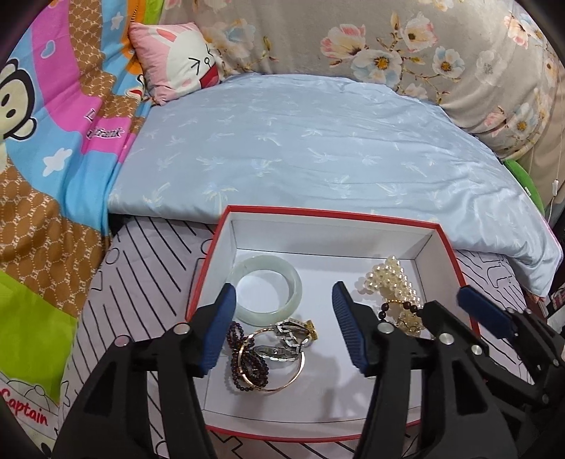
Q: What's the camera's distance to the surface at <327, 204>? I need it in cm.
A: about 25 centimeters
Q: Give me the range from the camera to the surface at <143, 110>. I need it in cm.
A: about 45 centimeters
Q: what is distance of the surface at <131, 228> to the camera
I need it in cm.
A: about 25 centimeters
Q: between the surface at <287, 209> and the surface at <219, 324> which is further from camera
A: the surface at <287, 209>
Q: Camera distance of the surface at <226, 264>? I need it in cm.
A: about 20 centimeters
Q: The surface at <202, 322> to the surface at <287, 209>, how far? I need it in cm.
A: about 14 centimeters
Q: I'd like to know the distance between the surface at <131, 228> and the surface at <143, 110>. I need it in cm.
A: about 43 centimeters
